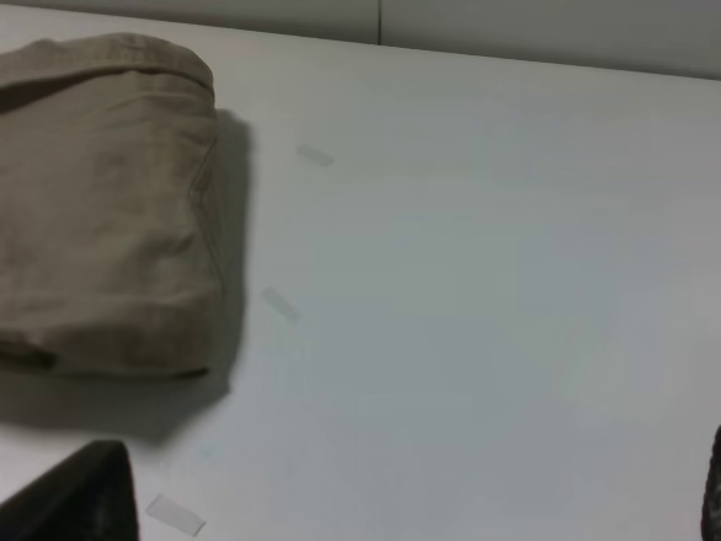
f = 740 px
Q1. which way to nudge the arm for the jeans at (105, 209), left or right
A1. left

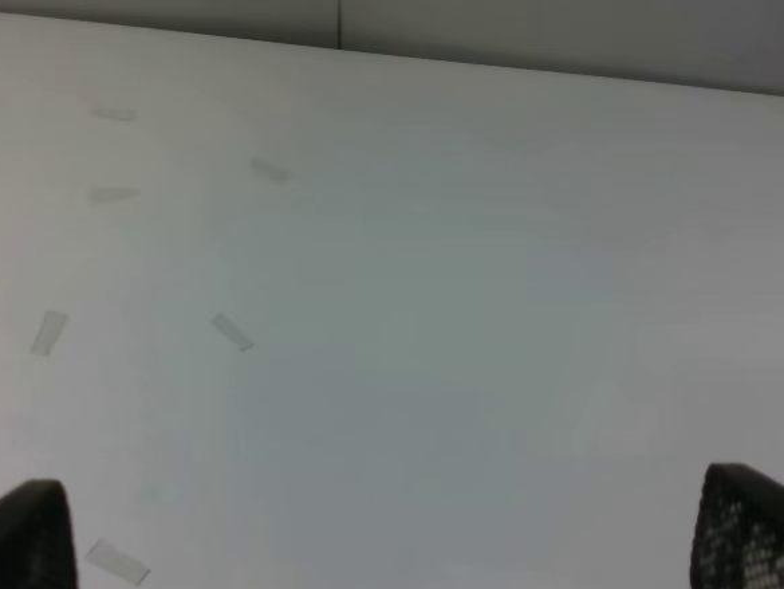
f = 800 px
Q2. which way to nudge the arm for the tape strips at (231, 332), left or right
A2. left

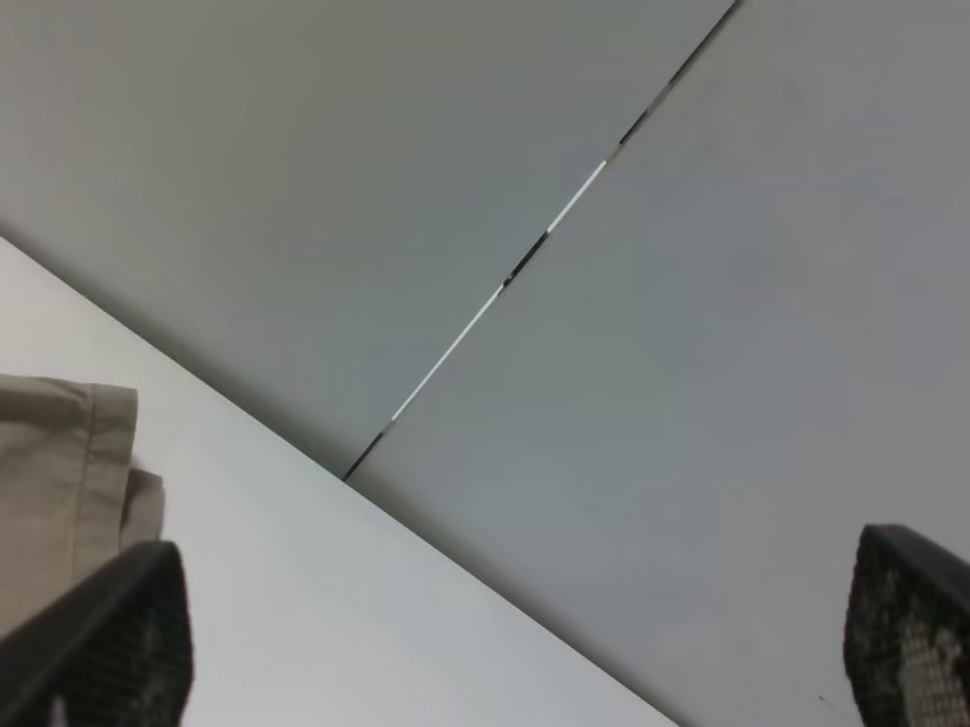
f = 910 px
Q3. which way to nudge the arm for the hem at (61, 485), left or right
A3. left

